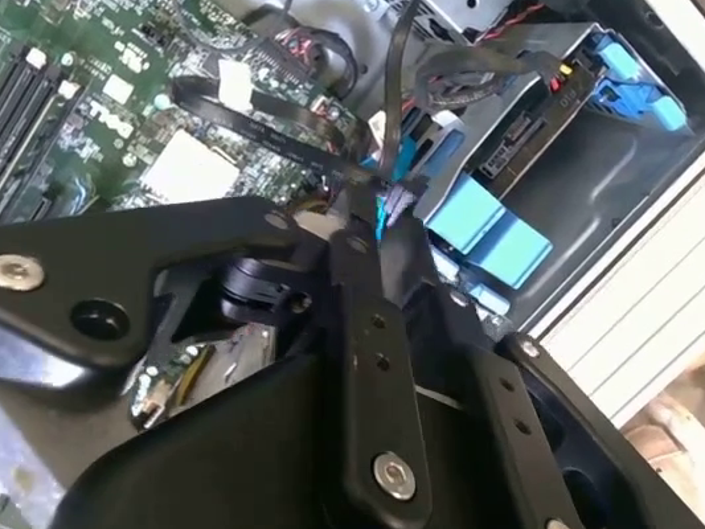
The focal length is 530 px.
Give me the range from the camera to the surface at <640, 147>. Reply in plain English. In this image, the depth of the surface at <640, 147> is roughly 23.9 centimetres.
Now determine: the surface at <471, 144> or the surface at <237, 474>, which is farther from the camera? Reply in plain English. In terms of distance to the camera, between the surface at <471, 144> and the surface at <237, 474> the larger belongs to the surface at <471, 144>.
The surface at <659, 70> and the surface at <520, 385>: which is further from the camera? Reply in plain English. In this photo, of the surface at <659, 70> and the surface at <520, 385>, the more distant one is the surface at <659, 70>.
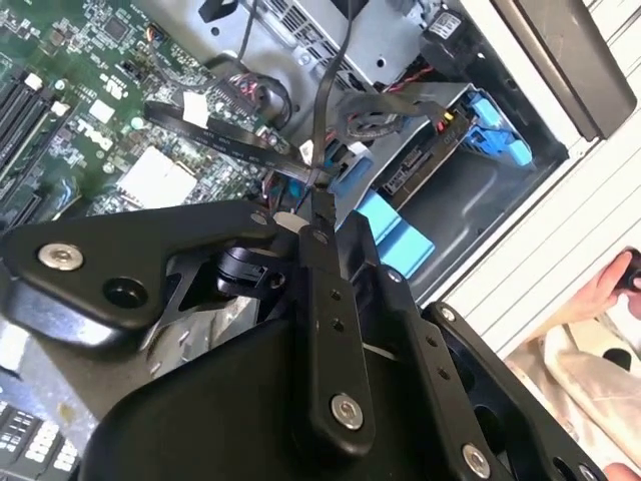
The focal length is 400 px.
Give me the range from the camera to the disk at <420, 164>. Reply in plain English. In this image, the depth of the disk at <420, 164> is roughly 21.4 centimetres.
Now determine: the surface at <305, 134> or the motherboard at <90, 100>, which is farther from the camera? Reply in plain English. In terms of distance to the camera, between the surface at <305, 134> and the motherboard at <90, 100> the larger belongs to the surface at <305, 134>.
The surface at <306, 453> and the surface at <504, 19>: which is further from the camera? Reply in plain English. In this photo, of the surface at <306, 453> and the surface at <504, 19>, the more distant one is the surface at <504, 19>.
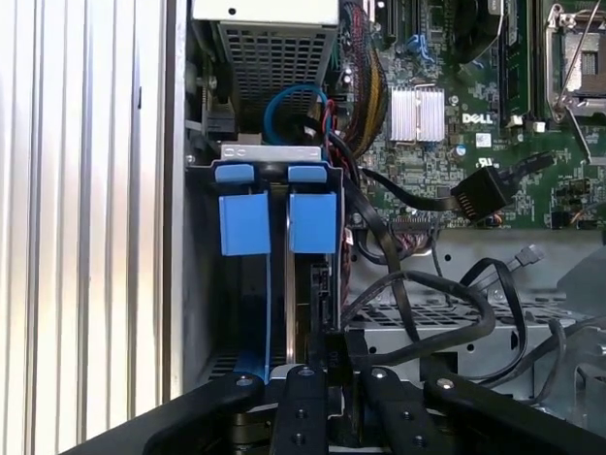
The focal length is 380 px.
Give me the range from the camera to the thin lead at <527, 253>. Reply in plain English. In this image, the depth of the thin lead at <527, 253> is roughly 31.2 centimetres.
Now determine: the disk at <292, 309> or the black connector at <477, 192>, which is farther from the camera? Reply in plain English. In terms of distance to the camera, between the disk at <292, 309> and the black connector at <477, 192> the larger belongs to the disk.
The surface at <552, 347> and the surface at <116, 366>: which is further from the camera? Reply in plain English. In this photo, of the surface at <552, 347> and the surface at <116, 366>, the more distant one is the surface at <116, 366>.
